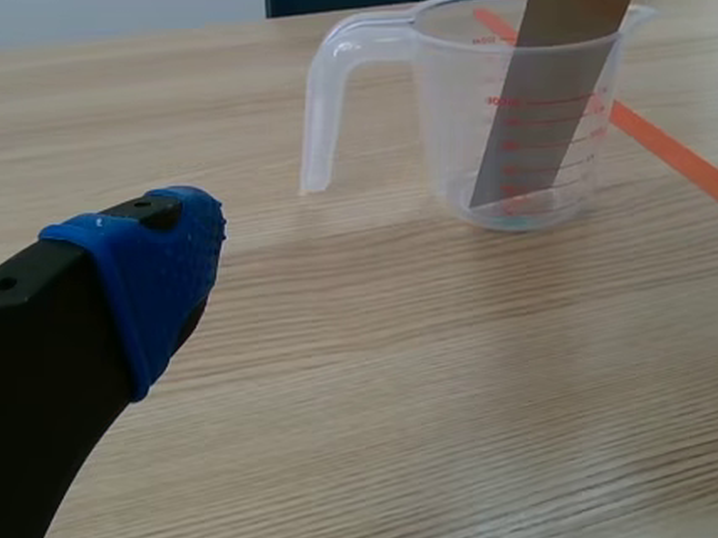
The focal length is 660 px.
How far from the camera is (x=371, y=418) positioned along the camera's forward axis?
208mm

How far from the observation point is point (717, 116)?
0.364 metres

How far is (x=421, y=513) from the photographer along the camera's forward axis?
179mm

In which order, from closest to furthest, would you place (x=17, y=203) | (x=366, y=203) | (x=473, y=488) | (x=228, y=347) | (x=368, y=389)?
(x=473, y=488), (x=368, y=389), (x=228, y=347), (x=366, y=203), (x=17, y=203)

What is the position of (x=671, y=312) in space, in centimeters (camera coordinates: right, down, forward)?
(11.4, 1.6, 23.2)

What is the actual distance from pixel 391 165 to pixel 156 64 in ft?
0.893

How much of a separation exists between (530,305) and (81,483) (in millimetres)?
157

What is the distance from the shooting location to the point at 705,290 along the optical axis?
0.239 metres

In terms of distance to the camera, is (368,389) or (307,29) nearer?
(368,389)

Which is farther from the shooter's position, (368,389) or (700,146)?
(700,146)

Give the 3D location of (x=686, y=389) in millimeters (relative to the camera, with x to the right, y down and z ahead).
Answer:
(104, 39, 202)

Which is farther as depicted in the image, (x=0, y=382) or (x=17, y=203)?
(x=17, y=203)

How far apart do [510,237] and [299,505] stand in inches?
5.86

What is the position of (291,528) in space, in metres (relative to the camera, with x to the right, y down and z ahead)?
(-0.017, 0.068, 0.180)

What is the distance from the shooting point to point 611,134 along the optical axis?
35.4 cm

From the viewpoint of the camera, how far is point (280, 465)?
198 millimetres

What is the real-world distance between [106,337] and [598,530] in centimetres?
13.6

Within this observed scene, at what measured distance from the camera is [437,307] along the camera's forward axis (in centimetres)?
24.9

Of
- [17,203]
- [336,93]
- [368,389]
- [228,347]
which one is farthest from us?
[17,203]

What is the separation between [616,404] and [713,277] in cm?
8.3

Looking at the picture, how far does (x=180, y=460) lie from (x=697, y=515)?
0.476 ft

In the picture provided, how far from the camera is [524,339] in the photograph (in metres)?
0.230

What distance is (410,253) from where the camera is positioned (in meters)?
0.279
